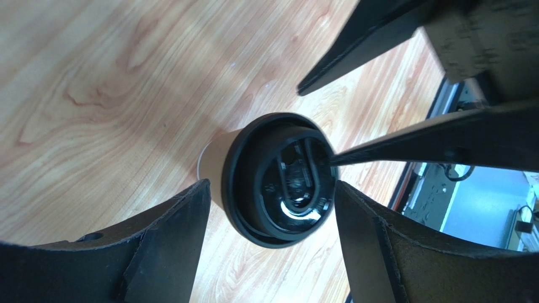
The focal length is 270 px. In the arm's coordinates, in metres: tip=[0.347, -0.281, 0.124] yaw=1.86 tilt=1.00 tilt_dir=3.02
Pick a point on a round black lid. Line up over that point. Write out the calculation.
Round black lid: at (279, 176)
Going straight down, the gripper lands at: (264, 187)
Error right in the picture ≈ 0.010 m
Error up in the picture ≈ 0.006 m
Picture right, in the arm's axes = (cos(yaw), sin(yaw)) = (cos(1.86), sin(1.86)) = (-0.285, 0.958)
Picture up, in the arm's axes = (-sin(yaw), cos(yaw)) = (-0.958, -0.285)
Move = error right × picture right + error up × picture up = 0.010 × (-0.285, 0.958) + 0.006 × (-0.958, -0.285) = (-0.009, 0.008) m
New position = tip + move = (0.347, -0.281) + (-0.009, 0.008) = (0.338, -0.273) m
Length of the move = √((-0.009)² + 0.008²) = 0.012 m
Lined up to begin with (within 0.02 m)? 0.012 < 0.02, so yes
